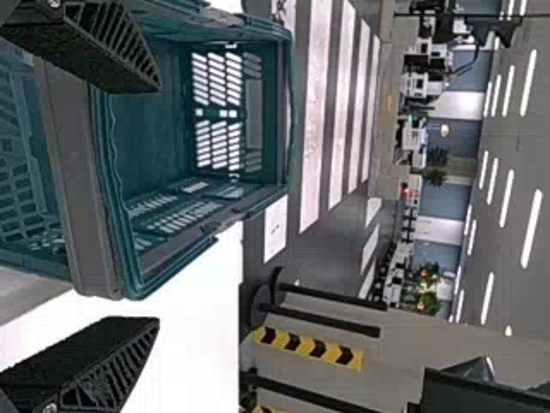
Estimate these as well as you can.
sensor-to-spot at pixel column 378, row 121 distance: 6.50 m
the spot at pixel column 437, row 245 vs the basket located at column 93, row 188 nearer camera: the basket located at column 93, row 188
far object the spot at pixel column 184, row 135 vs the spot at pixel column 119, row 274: the spot at pixel column 184, row 135
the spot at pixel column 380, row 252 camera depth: 9.74 m
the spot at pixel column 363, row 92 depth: 5.08 m
